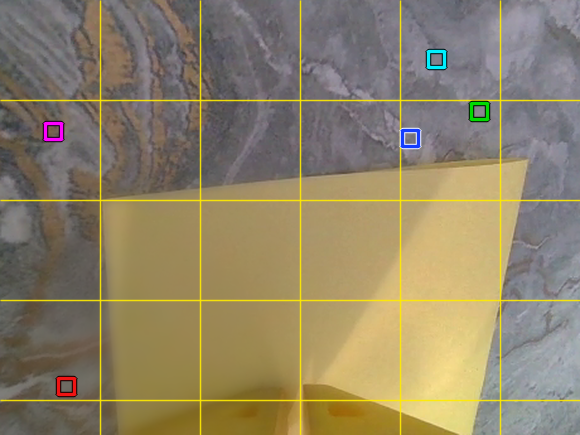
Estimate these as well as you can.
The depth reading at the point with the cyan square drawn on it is 10 centimeters.
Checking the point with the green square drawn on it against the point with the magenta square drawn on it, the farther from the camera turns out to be the point with the green square drawn on it.
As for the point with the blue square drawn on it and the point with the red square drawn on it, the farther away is the point with the blue square drawn on it.
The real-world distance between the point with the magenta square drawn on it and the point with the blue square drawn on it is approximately 7 centimeters.
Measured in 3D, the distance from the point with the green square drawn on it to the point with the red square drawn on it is 10 centimeters.
